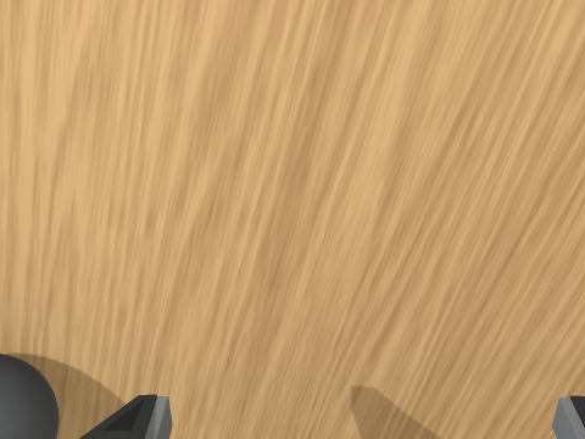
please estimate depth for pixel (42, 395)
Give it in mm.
~176 mm
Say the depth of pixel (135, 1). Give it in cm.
~13.9 cm
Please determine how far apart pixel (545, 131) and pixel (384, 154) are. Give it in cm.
~3.9 cm
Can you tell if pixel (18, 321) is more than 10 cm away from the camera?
yes
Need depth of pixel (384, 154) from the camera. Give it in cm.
~15.4 cm
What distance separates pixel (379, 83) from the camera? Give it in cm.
~14.5 cm
